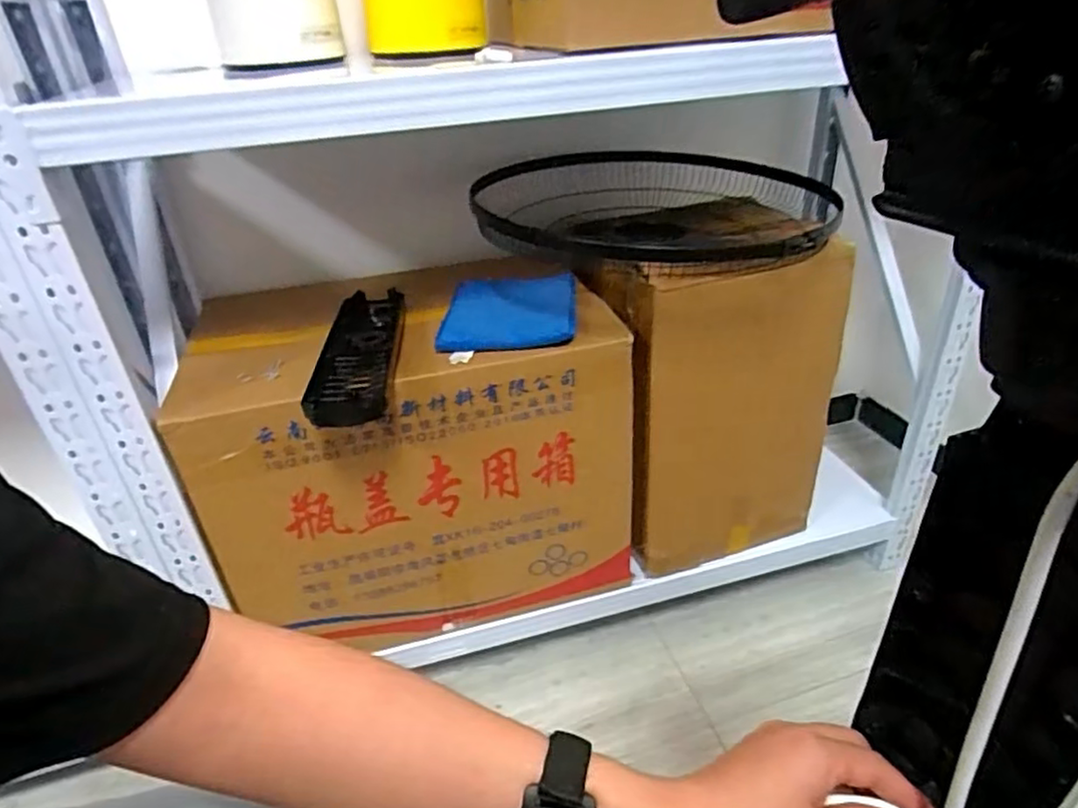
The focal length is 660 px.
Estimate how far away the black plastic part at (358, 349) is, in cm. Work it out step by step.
Edge pixels: (362, 290), (336, 428)
Physical size ≈ 18.1 cm
Apparent size = √((362 - 336)² + (428 - 290)²) = 140 px
Depth = focal length × physical size / apparent size = 660 × 18.1 / 140 = 85.3 cm
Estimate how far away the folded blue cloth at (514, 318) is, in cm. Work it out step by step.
Edge pixels: (436, 333), (576, 324)
Physical size ≈ 19.2 cm
Apparent size = √((576 - 436)² + (333 - 324)²) = 140 px
Depth = focal length × physical size / apparent size = 660 × 19.2 / 140 = 90.5 cm
